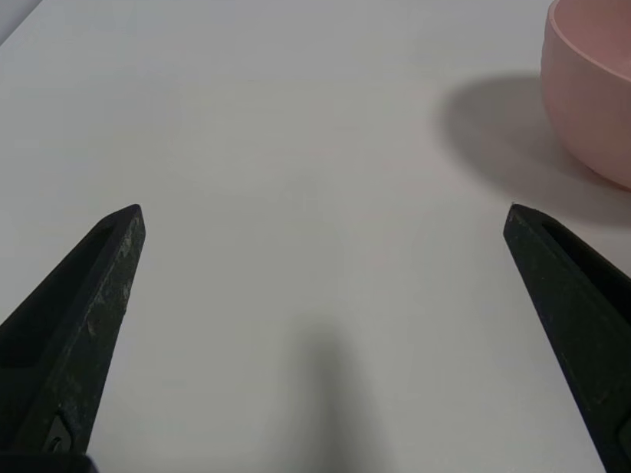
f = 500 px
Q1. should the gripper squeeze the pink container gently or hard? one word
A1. gently

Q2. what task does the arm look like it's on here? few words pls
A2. unclear, gripper open over table

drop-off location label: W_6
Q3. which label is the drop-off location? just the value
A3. W_6

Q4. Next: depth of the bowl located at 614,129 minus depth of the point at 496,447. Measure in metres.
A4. 0.052 meters.

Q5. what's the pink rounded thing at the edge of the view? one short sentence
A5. It looks like a bowl or cup, partly out of frame.

